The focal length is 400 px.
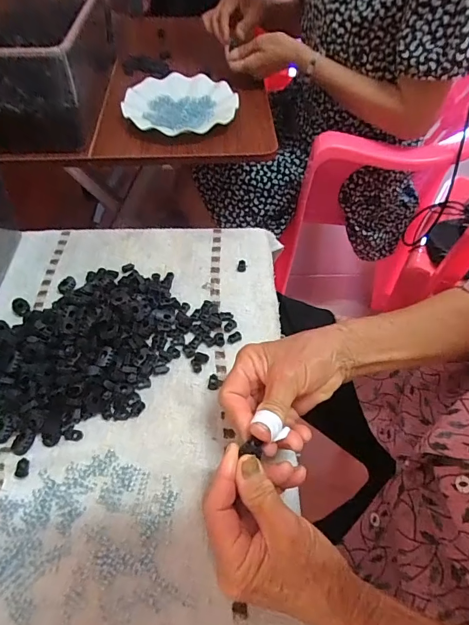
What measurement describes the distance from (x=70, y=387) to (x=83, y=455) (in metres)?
0.062

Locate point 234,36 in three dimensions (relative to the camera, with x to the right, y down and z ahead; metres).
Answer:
(0.000, -0.496, 0.715)

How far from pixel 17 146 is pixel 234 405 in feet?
1.732

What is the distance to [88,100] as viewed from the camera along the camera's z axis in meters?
0.638

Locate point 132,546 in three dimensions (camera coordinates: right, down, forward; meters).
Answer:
(-0.080, 0.183, 0.312)

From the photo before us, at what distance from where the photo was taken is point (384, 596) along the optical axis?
0.895 feet

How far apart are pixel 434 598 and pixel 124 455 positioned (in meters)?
0.292

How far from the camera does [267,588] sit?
0.253 m

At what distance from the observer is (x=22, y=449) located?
35.3 centimetres

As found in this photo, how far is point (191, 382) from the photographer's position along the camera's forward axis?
0.403m

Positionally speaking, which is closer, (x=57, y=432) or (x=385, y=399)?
(x=57, y=432)

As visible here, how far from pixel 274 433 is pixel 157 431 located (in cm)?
12.4

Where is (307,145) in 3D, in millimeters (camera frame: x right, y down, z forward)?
(145, -331, 791)

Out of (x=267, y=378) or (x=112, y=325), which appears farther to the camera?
(x=112, y=325)

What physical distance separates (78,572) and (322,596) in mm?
182

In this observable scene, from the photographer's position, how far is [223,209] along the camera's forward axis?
83.1 centimetres

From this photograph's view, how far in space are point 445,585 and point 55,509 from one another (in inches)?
13.11

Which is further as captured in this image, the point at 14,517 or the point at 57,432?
the point at 57,432

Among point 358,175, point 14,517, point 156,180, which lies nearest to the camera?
point 14,517

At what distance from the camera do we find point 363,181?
76.1 cm

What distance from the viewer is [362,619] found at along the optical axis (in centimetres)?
25.4

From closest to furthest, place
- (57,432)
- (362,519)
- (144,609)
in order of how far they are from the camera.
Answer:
(144,609)
(57,432)
(362,519)

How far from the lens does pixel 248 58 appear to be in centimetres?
68.3
